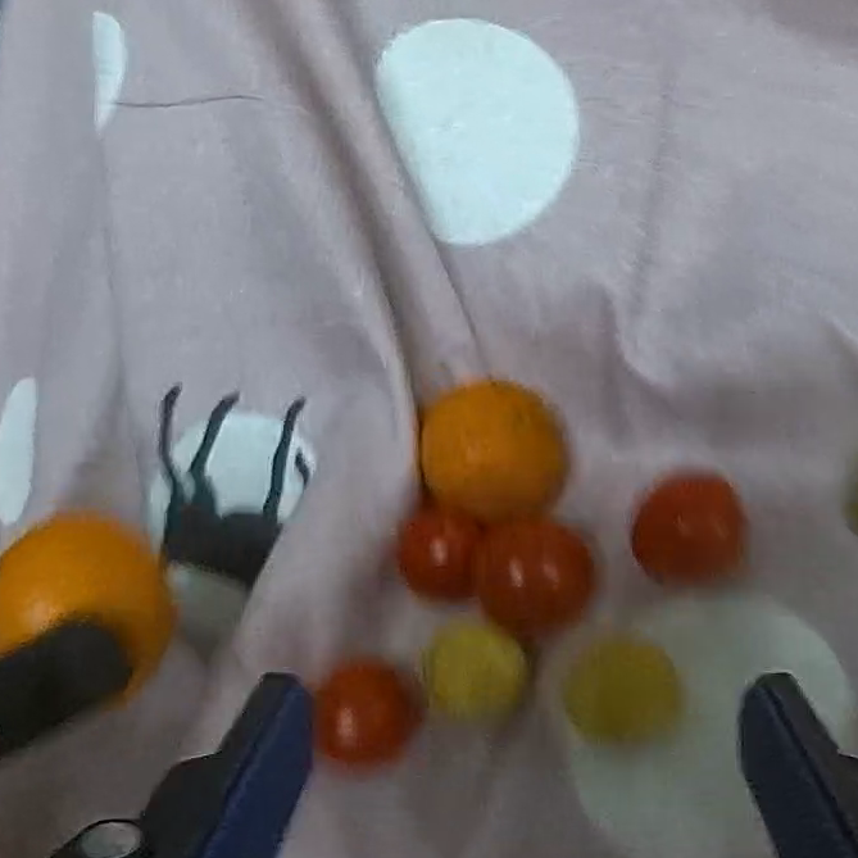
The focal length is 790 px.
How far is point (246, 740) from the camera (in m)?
0.097
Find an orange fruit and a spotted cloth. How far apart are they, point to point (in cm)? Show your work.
Orange fruit: pixel (490, 436), depth ≈ 21.7 cm
Spotted cloth: pixel (725, 25), depth ≈ 21.0 cm
Gap in the image plane ≈ 14.7 cm
Depth gap = 21.7 - 21.0 = 0.7 cm
Total distance = √(gap in the image plane² + depth gap²) = √(14.7² + 0.7²) = 14.7 cm
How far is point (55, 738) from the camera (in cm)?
23.4
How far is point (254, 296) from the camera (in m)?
0.240
